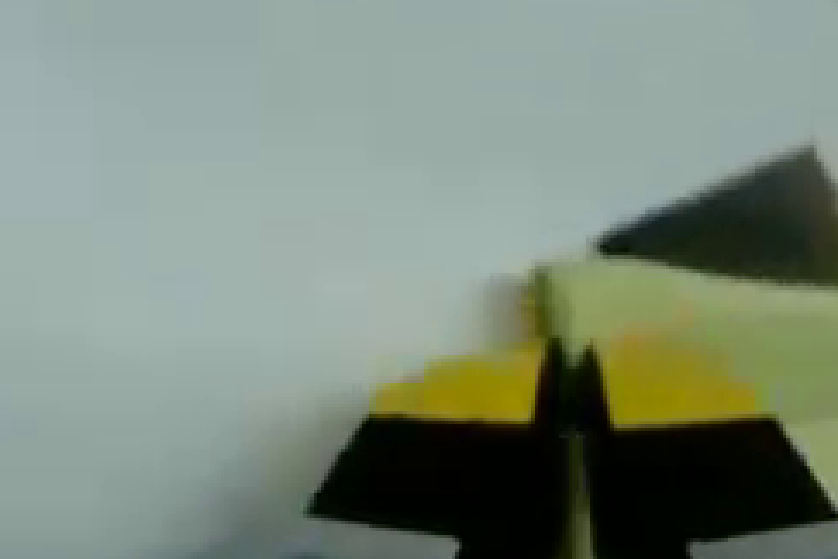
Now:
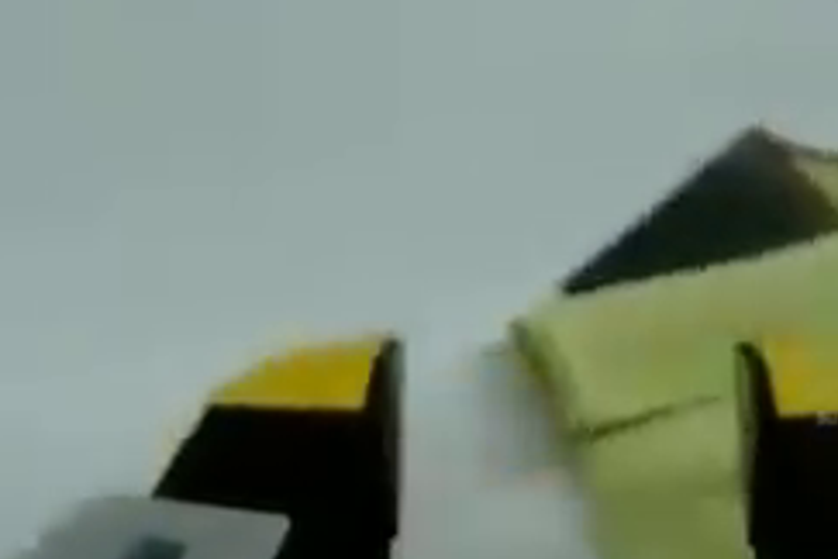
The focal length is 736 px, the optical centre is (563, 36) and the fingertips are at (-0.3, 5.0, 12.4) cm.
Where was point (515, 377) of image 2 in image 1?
[523, 328]
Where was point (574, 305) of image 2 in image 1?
[602, 268]
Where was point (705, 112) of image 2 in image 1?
[758, 115]
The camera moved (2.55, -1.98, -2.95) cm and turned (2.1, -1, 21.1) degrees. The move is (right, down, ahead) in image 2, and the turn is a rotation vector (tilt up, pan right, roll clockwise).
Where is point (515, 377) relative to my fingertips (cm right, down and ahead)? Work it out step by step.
Same point in image 1: (523, 328)
Lens distortion: large, but it mostly cancels out here
With the camera's turn undone = (523, 328) rotated by (-2.1, 1, -21.1) degrees = (650, 352)
Parallax in x = 650 - 515 = 135 px
Pixels from centre = 650 - 563 = 87 px
Depth = (focal length * move right - pixels from centre * move ahead) / parallax = (736 * 2.55 - 87 * (-2.95)) / 135 = (1876.8 - (-256.65)) / 135 = 2133.45 / 135 = 15.8 cm
Right of the camera ~ -1.1 cm
Down from the camera ~ 7.9 cm
From the fingertips = (right, down, depth) - fingertips = (-1.1, 7.9, 15.8) - (-0.3, 5.0, 12.4) = (-0.8, 2.9, 3.4) cm
Between the fingers? no
